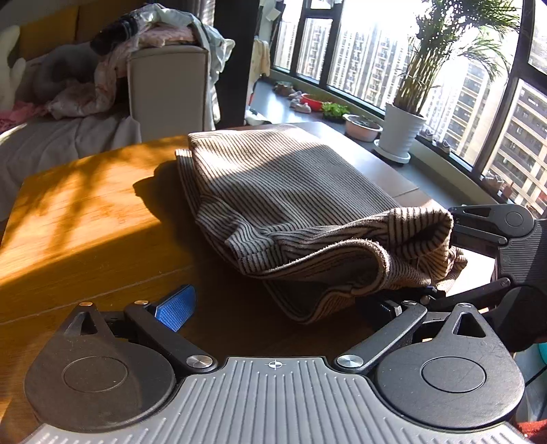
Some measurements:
**Question:** Based on this photo, what's the distance between the point at (304, 102) and the potted plant at (403, 133), in centimeters?
**Answer:** 119.8

**Question:** What's the camera depth reading for the point at (263, 62), in centimeters?
**Answer:** 144.8

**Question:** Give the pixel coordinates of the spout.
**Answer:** no spout in this image

**Question:** How far do you reckon the brown-and-cream striped knit garment at (274, 191) is from the point at (231, 369), in centimeters?
**Answer:** 19.0

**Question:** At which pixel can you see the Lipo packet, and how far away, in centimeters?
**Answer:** not in the image

